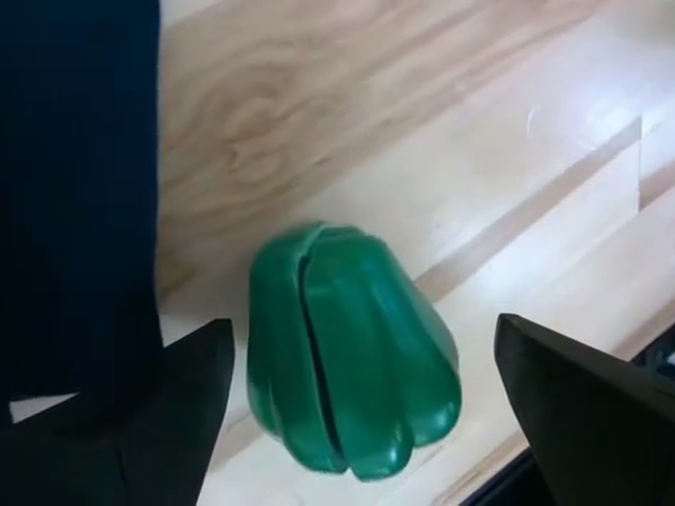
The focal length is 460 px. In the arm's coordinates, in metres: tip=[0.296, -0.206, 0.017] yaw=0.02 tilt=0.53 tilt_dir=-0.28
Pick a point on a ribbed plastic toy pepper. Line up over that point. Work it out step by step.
Ribbed plastic toy pepper: at (348, 356)
Going straight down, the gripper lands at: (363, 337)
Gap right in the picture ~ -0.015 m
Gap up in the picture ~ 0.011 m (measured parallel to the ground, though from here the point appears below the landing spot)
Picture right, in the arm's axes = (cos(yaw), sin(yaw)) = (cos(0.02), sin(0.02)) = (1.000, 0.020)
Picture up, in the arm's axes = (-sin(yaw), cos(yaw)) = (-0.020, 1.000)
Move = gap right * picture right + gap up * picture up = -0.015 * (1.000, 0.020) + 0.011 * (-0.020, 1.000) = (-0.015, 0.011) m
New position = tip + move = (0.296, -0.206) + (-0.015, 0.011) = (0.281, -0.195) m
Length of the move = sqrt((-0.015)**2 + 0.011**2) = 0.019 m
Lined up before the move (within 0.02 m)? 0.019 < 0.02, so yes
